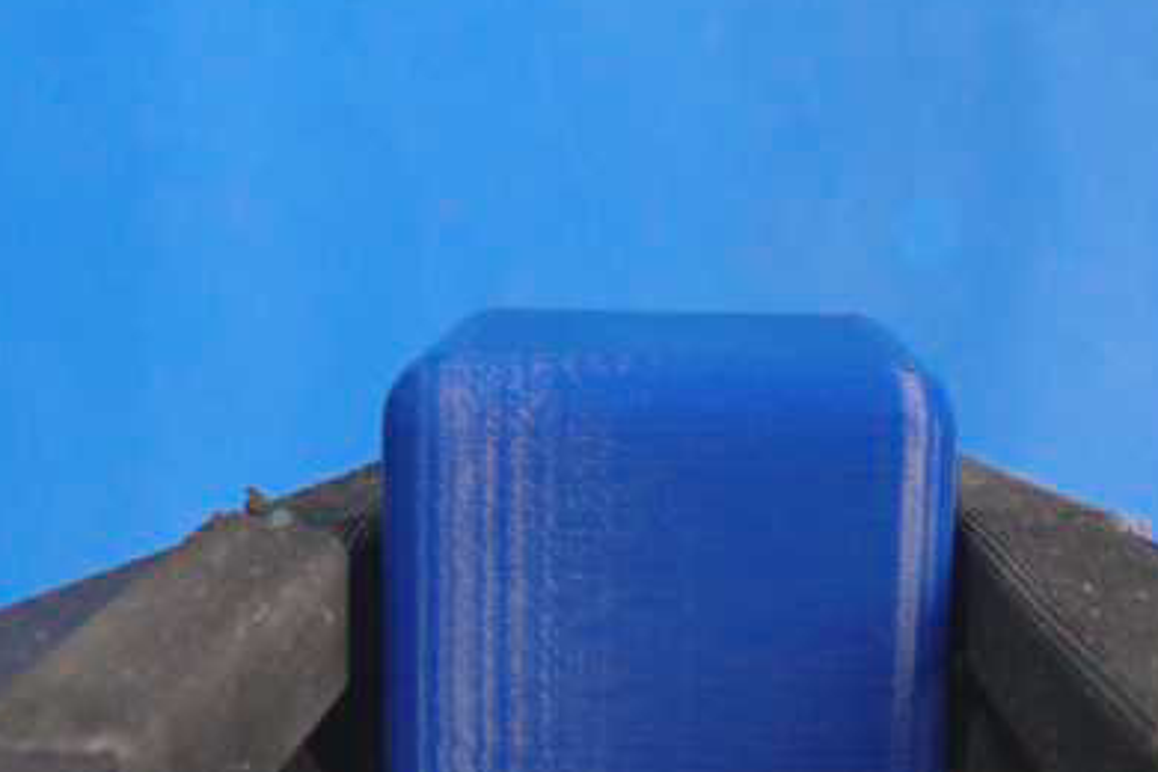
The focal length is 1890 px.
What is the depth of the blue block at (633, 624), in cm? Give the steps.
Physical size ≈ 3.9 cm
Opposite edges: (380, 620), (950, 631)
Apparent size = √((950 - 380)² + (631 - 620)²) = 570 px
Distance = focal length · physical size / apparent size = 1890 · 3.9 / 570 = 12.9 cm
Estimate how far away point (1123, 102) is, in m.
0.355
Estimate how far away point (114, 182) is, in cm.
35.2
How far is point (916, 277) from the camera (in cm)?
35.8
